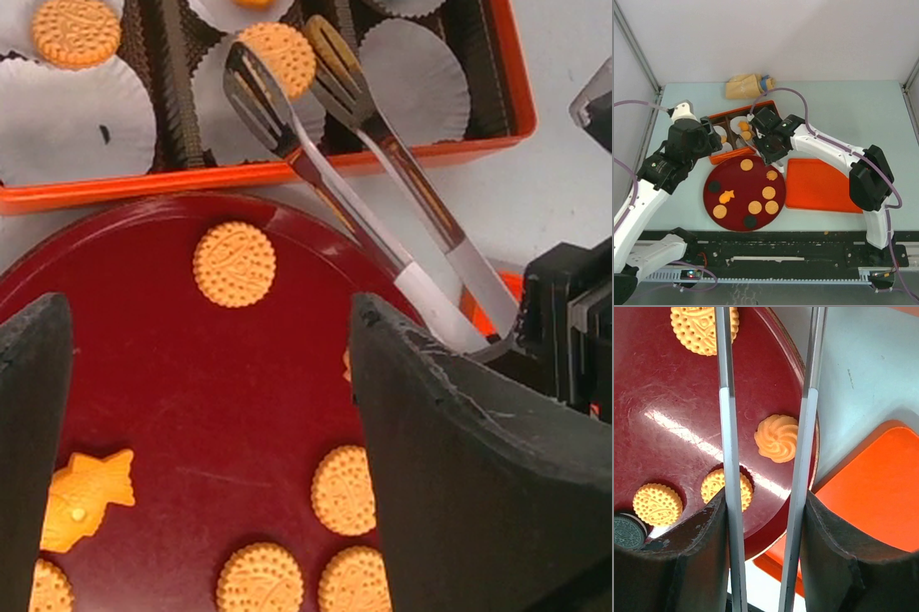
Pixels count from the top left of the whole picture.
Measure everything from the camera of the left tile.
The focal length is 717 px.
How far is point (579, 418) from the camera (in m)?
0.082
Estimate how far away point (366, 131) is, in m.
0.381
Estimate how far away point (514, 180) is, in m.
0.487
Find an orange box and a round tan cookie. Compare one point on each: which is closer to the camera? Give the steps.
Orange box: at (73, 192), depth ≈ 34.2 cm
Round tan cookie: at (75, 30), depth ≈ 38.6 cm
Depths: 34.2 < 38.6
Answer: orange box
